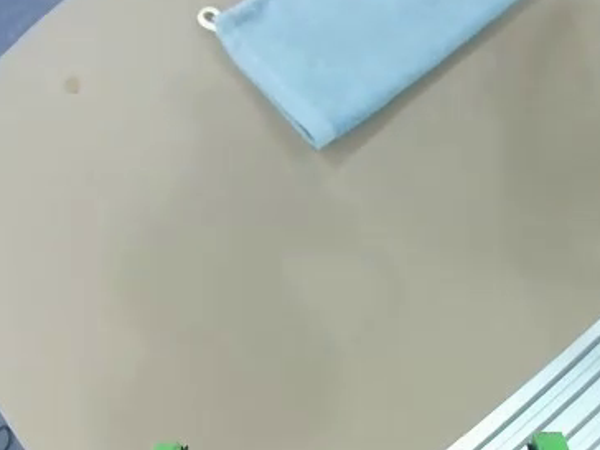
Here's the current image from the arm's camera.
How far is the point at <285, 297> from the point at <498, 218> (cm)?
19.7 cm

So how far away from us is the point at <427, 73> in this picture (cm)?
53.0 cm

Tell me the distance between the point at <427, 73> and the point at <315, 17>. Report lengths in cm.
12.0 cm

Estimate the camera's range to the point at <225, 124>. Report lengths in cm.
54.5 cm

